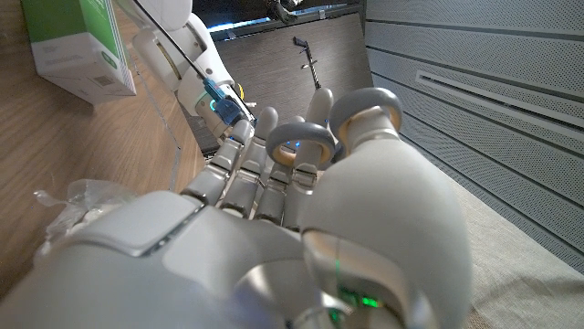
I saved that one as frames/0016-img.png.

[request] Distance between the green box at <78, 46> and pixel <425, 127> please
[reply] About 187.8 centimetres.
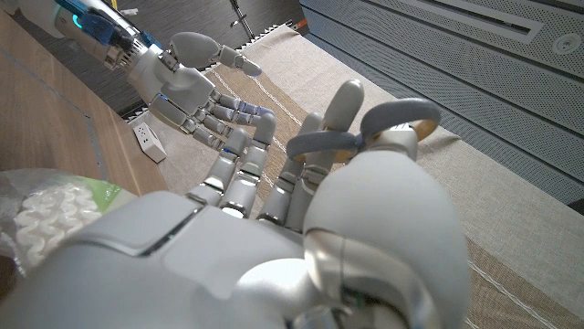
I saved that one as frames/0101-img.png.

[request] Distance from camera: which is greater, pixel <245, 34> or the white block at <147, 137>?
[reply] Pixel <245, 34>.
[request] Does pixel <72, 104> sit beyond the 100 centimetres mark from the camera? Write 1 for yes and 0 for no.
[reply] 0
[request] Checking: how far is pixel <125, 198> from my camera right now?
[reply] About 27.1 centimetres.
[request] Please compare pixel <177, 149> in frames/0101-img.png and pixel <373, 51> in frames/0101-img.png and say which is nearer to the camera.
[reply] Pixel <177, 149> in frames/0101-img.png.
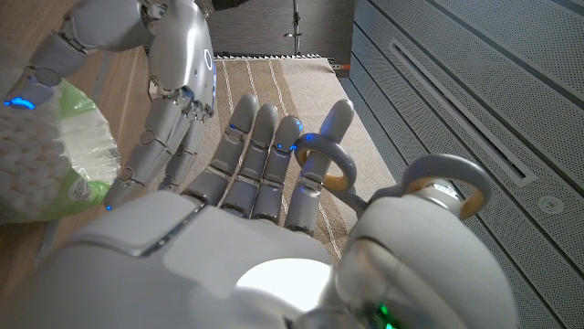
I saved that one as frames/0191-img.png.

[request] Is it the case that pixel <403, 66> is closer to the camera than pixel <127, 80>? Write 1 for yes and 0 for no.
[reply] 0
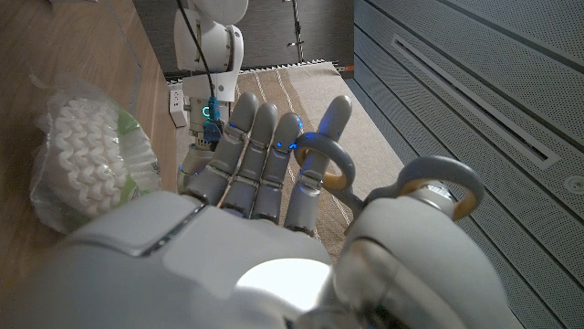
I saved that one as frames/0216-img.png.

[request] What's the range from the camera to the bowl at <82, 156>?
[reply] About 22.2 centimetres.
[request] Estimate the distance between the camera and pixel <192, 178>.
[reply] About 33.0 centimetres.
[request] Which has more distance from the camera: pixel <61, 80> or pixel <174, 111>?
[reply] Pixel <174, 111>.
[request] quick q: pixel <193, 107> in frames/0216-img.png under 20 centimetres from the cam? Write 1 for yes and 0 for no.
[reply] 0
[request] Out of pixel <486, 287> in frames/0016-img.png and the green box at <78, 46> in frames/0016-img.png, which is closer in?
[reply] The green box at <78, 46> in frames/0016-img.png.
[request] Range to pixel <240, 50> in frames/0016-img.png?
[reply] About 167.1 centimetres.
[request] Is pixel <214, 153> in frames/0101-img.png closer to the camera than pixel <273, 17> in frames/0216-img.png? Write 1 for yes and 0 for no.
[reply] 1
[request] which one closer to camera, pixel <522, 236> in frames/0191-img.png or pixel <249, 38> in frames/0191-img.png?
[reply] Pixel <522, 236> in frames/0191-img.png.
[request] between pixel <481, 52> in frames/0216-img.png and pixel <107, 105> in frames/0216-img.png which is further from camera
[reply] Pixel <481, 52> in frames/0216-img.png.
